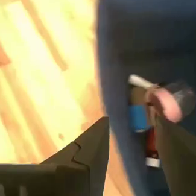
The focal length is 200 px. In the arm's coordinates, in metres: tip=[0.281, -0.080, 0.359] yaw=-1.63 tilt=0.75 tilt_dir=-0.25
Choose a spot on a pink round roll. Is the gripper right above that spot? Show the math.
Pink round roll: pixel (169, 103)
Going straight down, the gripper lands at: (90, 156)
Gap right in the picture ≈ 0.160 m
Gap up in the picture ≈ 0.107 m
Picture right, in the arm's axes = (cos(yaw), sin(yaw)) = (cos(-1.63), sin(-1.63)) = (-0.059, -0.998)
Picture up, in the arm's axes = (-sin(yaw), cos(yaw)) = (0.998, -0.059)
Move = gap right × picture right + gap up × picture up = 0.160 × (-0.059, -0.998) + 0.107 × (0.998, -0.059) = (0.097, -0.166) m
Target = tip + move = (0.281, -0.080) + (0.097, -0.166) = (0.378, -0.246) m
Distance to move = √(0.097² + (-0.166)²) = 0.192 m
Lined up (within 0.02 m)? 0.192 ≥ 0.02, so no
